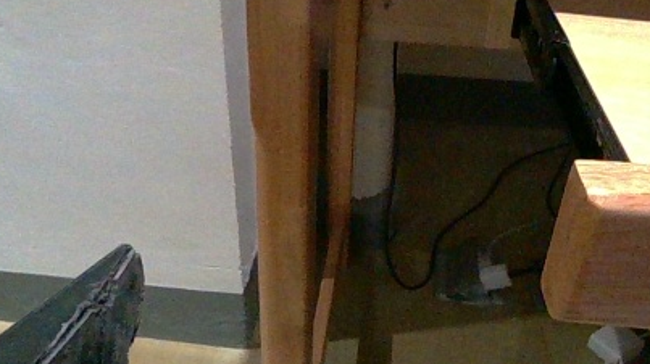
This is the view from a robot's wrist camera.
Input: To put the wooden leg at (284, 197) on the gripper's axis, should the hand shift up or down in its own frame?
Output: down
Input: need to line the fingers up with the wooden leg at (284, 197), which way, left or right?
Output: left
